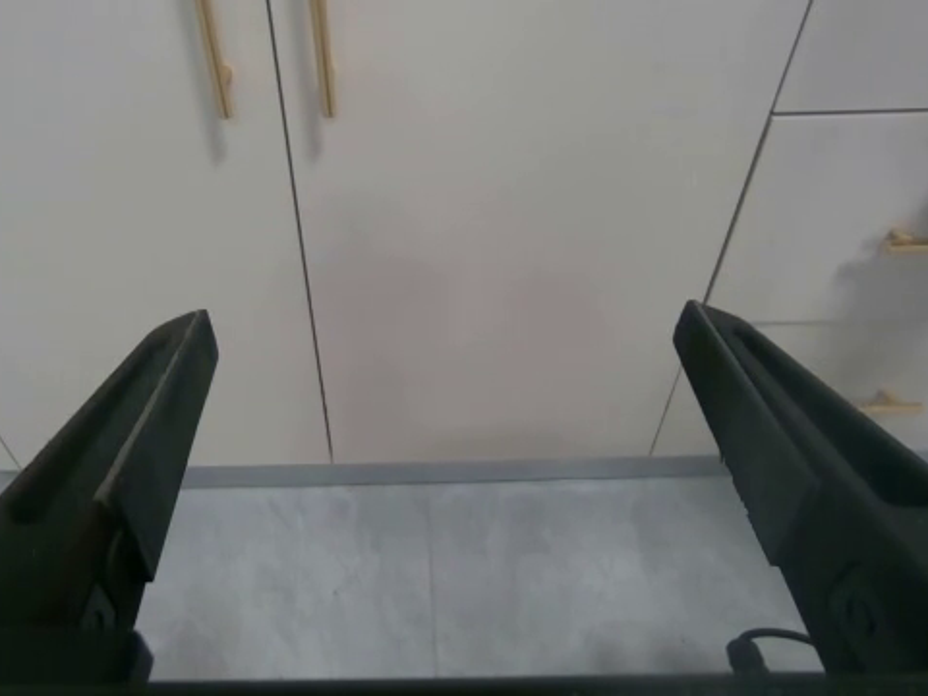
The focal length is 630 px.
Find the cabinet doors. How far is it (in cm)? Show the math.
Pixel: (521, 231)
Edge pixels: (304, 231), (724, 231)
Size in the image = 724 − 304 = 420 px
True size ≈ 38.4 cm
Depth = focal length × true size ÷ size in the image = 630 × 38.4 ÷ 420 = 57.6 cm
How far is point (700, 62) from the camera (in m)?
0.479
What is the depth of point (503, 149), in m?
0.519
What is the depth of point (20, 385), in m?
0.677
